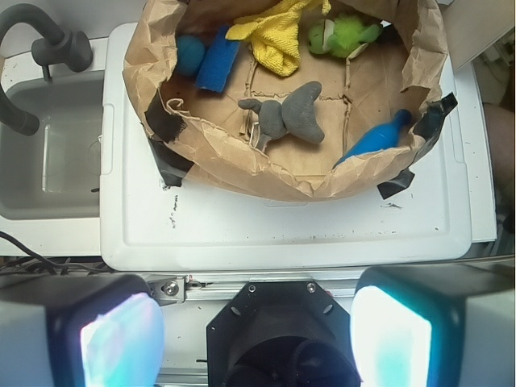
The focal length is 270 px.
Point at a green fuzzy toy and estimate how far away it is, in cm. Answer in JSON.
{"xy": [339, 36], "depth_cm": 27.0}
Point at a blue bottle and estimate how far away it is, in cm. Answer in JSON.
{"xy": [382, 137], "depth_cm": 25.4}
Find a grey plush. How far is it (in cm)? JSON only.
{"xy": [293, 117], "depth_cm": 25.1}
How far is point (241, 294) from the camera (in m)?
0.268
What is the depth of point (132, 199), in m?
0.290
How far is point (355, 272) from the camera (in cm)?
27.8
